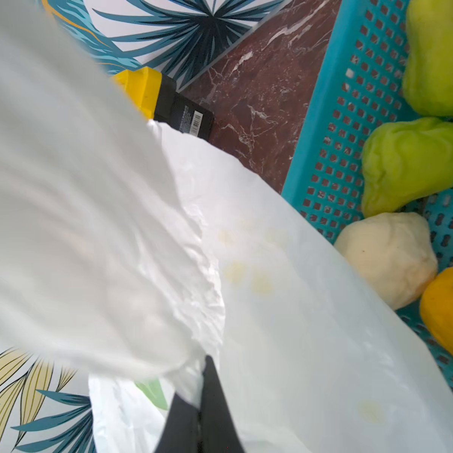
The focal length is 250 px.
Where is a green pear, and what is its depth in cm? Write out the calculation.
Location: (420, 154)
Edges: (407, 121), (423, 196)
Size in the image = √((423 − 407)² + (196 − 121)²) = 77 px
Real size ≈ 5.7 cm
Depth = focal length × real size ÷ size in the image = 250 × 5.7 ÷ 77 = 18.5 cm
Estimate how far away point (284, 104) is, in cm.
37.3
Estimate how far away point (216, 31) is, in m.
0.494
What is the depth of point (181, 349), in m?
0.118
